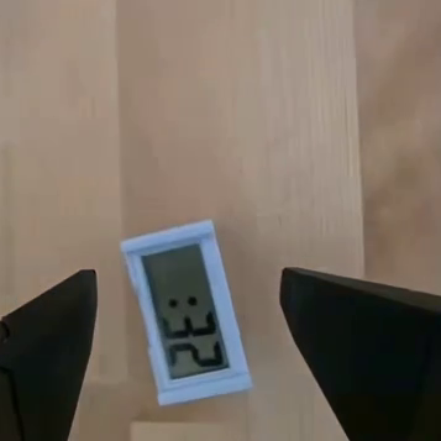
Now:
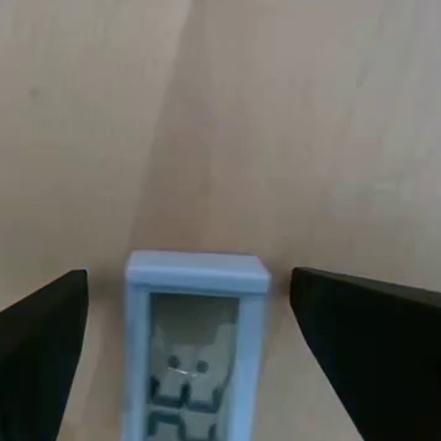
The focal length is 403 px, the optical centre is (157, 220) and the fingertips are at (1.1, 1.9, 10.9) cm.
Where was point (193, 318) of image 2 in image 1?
[174, 266]
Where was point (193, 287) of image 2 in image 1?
[166, 244]
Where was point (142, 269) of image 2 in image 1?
[130, 242]
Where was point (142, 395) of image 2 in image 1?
[158, 335]
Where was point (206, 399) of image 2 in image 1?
[204, 324]
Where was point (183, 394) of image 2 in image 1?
[187, 325]
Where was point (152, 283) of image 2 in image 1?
[140, 248]
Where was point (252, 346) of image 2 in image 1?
[220, 276]
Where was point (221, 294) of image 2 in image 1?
[185, 244]
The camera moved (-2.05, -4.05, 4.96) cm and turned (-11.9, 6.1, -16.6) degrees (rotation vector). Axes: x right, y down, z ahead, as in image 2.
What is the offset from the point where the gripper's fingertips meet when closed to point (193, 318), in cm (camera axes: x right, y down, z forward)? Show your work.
Match in image 1: (174, 266)
Lens distortion: small
With the camera's turn undone = (174, 266) rotated by (11.9, -6.1, 16.6) degrees = (130, 180)
Disparity in y = 180 - 318 = -138 px
Pixels from centre = 180 - 220 = -40 px
Depth = (focal length * move down - pixels from centre * move ahead) / disparity = (403 * (-4.05) - (-40) * 4.96) / (-138) = (-1632.15 - (-198.4)) / (-138) = -1433.75 / (-138) = 10.4 cm
Right of the camera = (x - centre x) * depth / focal length = (193 - 157) * 10.4 / 403 = 0.9 cm
Down from the camera = (y - centre y) * depth / focal length = (318 - 220) * 10.4 / 403 = 2.5 cm
From the fingertips = (right, down, depth) - fingertips = (0.9, 2.5, 10.4) - (1.1, 1.9, 10.9) = (-0.2, 0.6, -0.5) cm
Would the fingertips close on that exact spot? yes
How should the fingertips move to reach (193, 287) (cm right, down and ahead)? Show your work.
Match in image 1: (166, 244)
Lens distortion: small
With the camera's turn undone = (166, 244) rotated by (11.9, -6.1, 16.6) degrees = (128, 156)
Disparity in y = 156 - 287 = -131 px
Pixels from centre = 156 - 220 = -64 px
Depth = (focal length * move down - pixels from centre * move ahead) / disparity = (403 * (-4.05) - (-64) * 4.96) / (-131) = (-1632.15 - (-317.44)) / (-131) = -1314.71 / (-131) = 10.0 cm
Right of the camera = (x - centre x) * depth / focal length = (193 - 157) * 10.0 / 403 = 0.9 cm
Down from the camera = (y - centre y) * depth / focal length = (287 - 220) * 10.0 / 403 = 1.7 cm
From the fingertips = (right, down, depth) - fingertips = (0.9, 1.7, 10.0) - (1.1, 1.9, 10.9) = (-0.2, -0.2, -0.9) cm
Would the fingertips close on that exact spot? yes
